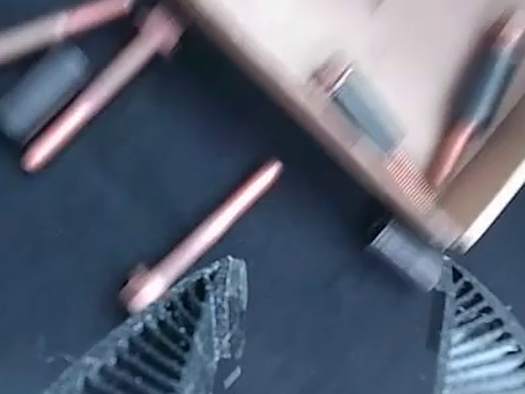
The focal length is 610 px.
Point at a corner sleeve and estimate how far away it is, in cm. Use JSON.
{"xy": [404, 250], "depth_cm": 25.5}
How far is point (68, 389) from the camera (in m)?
0.09
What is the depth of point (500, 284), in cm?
27.5
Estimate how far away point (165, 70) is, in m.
0.24
